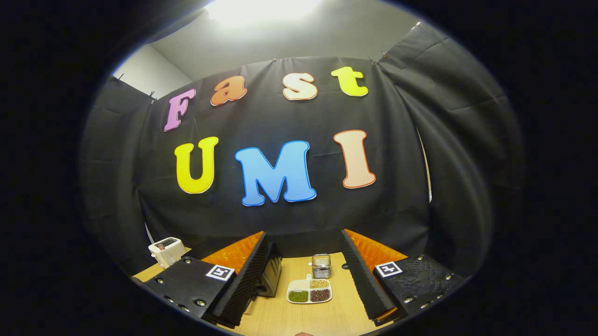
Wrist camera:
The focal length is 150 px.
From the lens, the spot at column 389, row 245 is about 62.2 centimetres away.
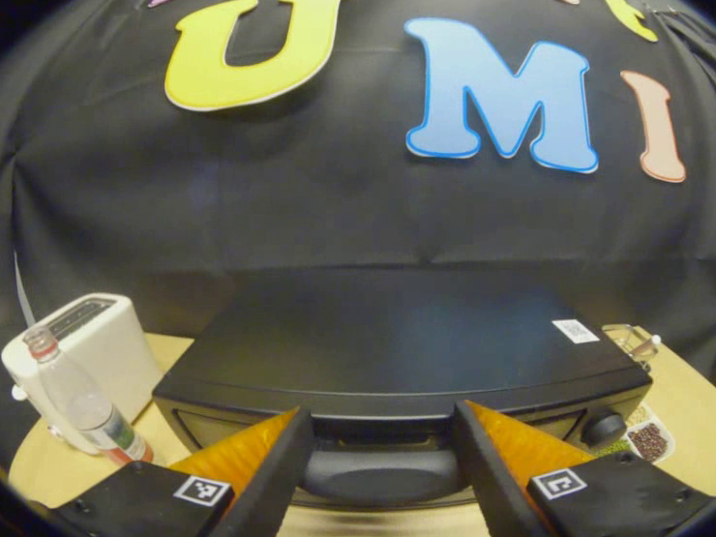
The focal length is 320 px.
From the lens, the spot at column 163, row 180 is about 42.0 centimetres away.
